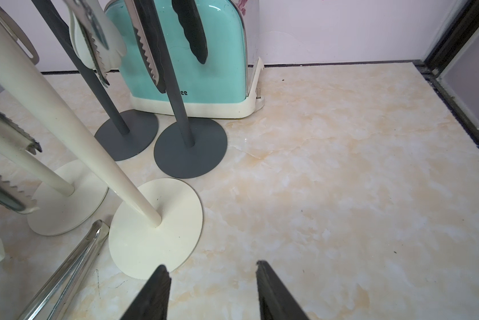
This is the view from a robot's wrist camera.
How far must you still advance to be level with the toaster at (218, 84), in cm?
about 28.7 centimeters

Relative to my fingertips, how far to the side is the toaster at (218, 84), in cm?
right: 0.7 centimeters

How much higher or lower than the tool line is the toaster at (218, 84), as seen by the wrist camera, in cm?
up: 5.5 centimeters

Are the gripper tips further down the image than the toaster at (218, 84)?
yes

